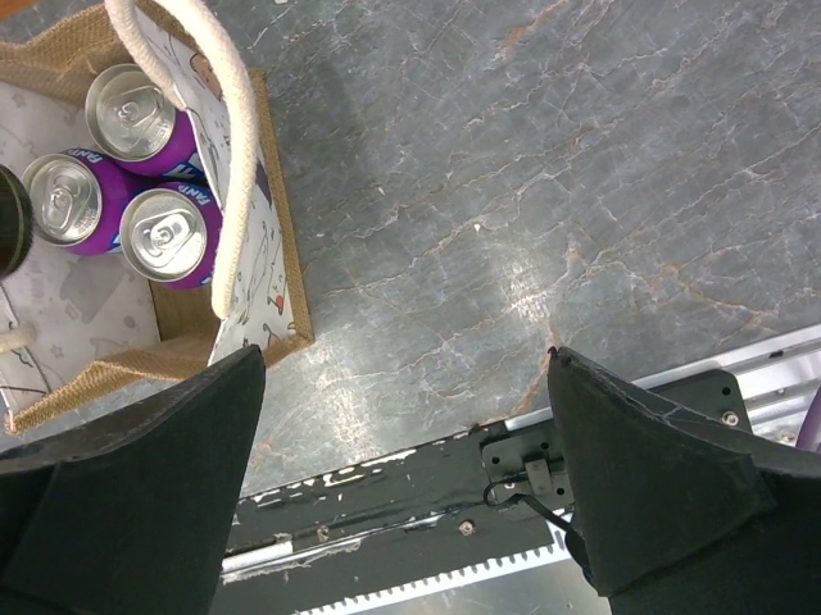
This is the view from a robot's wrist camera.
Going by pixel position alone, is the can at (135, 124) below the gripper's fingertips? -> No.
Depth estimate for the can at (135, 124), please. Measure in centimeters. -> I'd estimate 28.4 centimeters.
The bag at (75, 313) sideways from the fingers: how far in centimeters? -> Probably 22.3 centimeters to the left.
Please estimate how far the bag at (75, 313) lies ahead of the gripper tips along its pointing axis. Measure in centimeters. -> Estimated 12.8 centimeters.
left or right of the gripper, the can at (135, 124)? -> Looks like left.
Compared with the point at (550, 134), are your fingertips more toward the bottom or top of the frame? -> The fingertips are nearer the bottom of the frame than the point at (550, 134).
